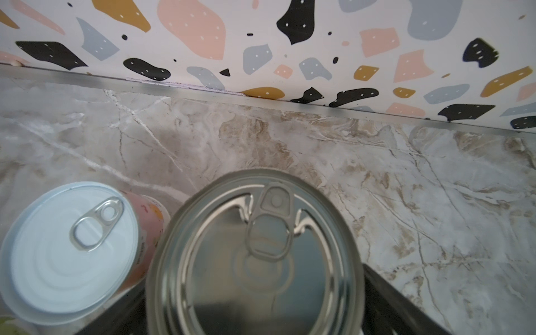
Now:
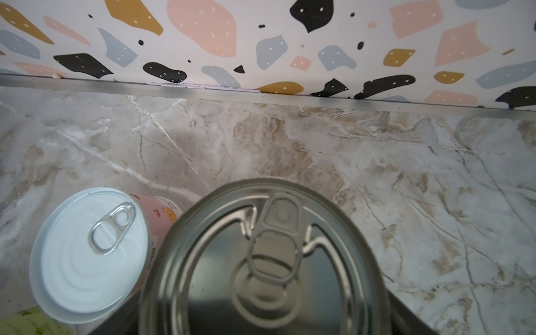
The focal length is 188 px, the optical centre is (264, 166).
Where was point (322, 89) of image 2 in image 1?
[301, 96]
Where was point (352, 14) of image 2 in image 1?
[329, 33]
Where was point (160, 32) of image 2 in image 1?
[148, 29]
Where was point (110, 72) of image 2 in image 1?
[85, 64]
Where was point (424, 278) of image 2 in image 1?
[387, 261]
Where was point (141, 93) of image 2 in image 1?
[121, 89]
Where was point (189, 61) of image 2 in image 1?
[175, 60]
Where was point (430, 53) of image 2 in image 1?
[390, 71]
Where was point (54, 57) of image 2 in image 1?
[17, 43]
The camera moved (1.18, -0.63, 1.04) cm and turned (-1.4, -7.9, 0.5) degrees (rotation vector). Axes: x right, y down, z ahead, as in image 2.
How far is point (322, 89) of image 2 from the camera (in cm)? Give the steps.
In image 1: (301, 96)
Lens distortion: small
Without the rotation = (301, 96) rotated by (1.4, 7.9, -0.5) degrees = (329, 87)
Shift in x = 329 - 322 = 7 px, too small to triangulate
Depth: about 22.0 cm
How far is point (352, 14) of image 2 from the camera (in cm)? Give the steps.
In image 1: (329, 33)
Lens distortion: small, but non-square pixels can throw off triangulation
Depth: about 14.3 cm
